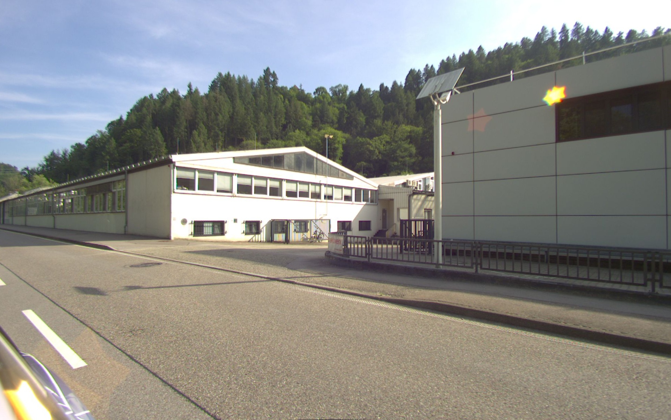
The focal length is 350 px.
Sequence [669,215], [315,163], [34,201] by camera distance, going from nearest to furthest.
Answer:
1. [669,215]
2. [315,163]
3. [34,201]

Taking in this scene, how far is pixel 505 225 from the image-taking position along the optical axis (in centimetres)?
1402

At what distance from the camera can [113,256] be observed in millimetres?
12705

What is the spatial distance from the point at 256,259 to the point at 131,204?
15502mm

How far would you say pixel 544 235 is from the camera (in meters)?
13.1

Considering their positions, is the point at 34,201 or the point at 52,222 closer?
the point at 52,222

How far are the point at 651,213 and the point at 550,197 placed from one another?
2.85 meters

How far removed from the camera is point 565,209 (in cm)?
1270

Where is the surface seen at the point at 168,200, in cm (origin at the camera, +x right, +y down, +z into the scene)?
(-867, -46, 1872)

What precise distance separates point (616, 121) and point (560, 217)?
11.7 feet

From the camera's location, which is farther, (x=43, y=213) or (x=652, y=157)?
(x=43, y=213)

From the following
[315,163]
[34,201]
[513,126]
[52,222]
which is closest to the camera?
[513,126]

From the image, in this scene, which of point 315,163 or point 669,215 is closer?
point 669,215

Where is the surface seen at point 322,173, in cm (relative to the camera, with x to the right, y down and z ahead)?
(-64, -273, 2746)

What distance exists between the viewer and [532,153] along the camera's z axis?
530 inches

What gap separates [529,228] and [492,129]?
4136mm

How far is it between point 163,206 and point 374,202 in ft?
63.8

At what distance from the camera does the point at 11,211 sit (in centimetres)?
5499

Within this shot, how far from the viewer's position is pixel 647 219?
11240mm

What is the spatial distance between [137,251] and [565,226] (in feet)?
53.2

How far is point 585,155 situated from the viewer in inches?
486

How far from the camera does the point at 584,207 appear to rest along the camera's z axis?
12.3 meters

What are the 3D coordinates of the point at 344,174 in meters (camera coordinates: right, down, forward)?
(1.22, -2.87, 29.72)
